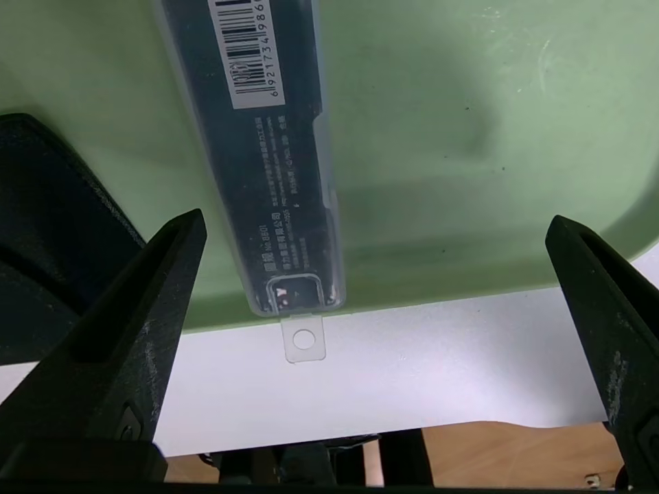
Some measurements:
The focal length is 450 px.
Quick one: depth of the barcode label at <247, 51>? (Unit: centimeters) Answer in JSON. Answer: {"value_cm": 10.3}
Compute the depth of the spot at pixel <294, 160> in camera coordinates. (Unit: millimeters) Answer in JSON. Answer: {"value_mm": 123}
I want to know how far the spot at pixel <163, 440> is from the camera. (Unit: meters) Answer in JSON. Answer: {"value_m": 0.264}
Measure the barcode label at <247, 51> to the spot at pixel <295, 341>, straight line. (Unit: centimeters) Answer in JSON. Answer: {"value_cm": 10.6}
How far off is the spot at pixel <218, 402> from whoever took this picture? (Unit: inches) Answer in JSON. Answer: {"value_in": 9.4}
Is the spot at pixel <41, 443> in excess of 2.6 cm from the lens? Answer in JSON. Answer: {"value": true}
